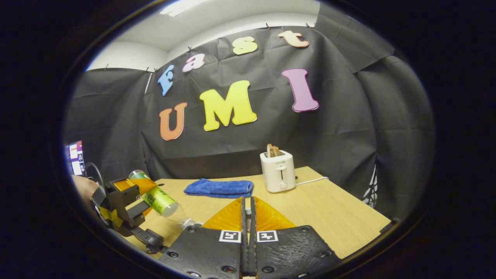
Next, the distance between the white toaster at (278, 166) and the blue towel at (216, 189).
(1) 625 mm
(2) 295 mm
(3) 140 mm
2
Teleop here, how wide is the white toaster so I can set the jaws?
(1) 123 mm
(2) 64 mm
1
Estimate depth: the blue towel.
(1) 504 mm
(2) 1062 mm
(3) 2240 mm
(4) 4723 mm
1
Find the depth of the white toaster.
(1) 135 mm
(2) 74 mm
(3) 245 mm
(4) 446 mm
4
